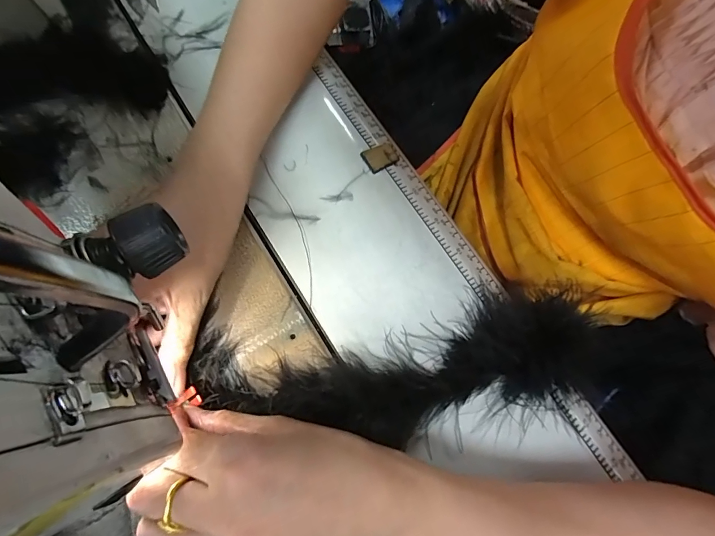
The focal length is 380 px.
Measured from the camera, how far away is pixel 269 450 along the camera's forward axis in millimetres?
160

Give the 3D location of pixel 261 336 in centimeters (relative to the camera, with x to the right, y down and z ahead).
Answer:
(-5.9, 4.2, 23.8)

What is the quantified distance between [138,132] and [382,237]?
185mm

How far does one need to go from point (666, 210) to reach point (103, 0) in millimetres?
409

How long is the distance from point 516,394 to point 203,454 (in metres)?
0.170

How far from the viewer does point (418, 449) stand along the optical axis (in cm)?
21.8

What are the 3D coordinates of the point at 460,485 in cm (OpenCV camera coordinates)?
(5.0, 10.4, 18.4)

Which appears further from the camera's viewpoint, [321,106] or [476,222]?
[476,222]

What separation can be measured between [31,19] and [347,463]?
328mm

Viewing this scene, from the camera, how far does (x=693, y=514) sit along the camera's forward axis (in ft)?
0.589

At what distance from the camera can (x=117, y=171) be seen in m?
0.262

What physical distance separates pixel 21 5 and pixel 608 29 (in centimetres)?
33.5

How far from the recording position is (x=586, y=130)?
8.86 inches

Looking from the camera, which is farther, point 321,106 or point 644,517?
point 321,106

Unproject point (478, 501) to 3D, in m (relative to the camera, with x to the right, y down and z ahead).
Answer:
(0.056, 0.108, 0.178)

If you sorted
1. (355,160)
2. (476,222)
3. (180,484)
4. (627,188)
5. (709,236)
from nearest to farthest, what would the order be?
(180,484), (709,236), (627,188), (355,160), (476,222)

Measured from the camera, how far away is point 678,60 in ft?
0.586

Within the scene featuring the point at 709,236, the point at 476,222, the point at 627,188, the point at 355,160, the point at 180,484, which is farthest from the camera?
the point at 476,222

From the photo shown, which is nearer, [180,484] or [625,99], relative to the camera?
[180,484]

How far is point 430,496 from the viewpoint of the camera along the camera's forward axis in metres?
0.175

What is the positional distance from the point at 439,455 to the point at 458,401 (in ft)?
0.115

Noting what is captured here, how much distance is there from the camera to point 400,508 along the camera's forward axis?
0.171 meters

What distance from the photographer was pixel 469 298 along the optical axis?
24.1 cm
